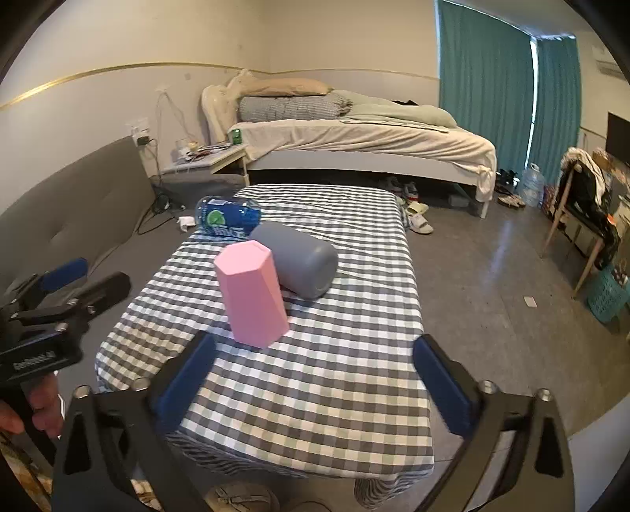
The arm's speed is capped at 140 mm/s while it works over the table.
What is the depth value of the pink hexagonal cup @ 252,292?

20.5 centimeters

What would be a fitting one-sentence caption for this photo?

A gripper faces a few objects on a checked cloth in a bedroom.

How far away does pixel 503,261 sit from the point where this was shot?

112.6 centimeters

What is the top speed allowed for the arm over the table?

The arm may move at no more than 140 mm/s over the table.

What's the distance to pixel 223,391 from the camera position?

19.8 centimeters

How much further from the camera does pixel 442,132 appear to be than pixel 416,392?

112.0 centimeters

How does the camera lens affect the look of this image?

The wide-angle lens bends straight lines and darkens the corners of the frame.

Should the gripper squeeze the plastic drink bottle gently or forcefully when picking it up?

Gently

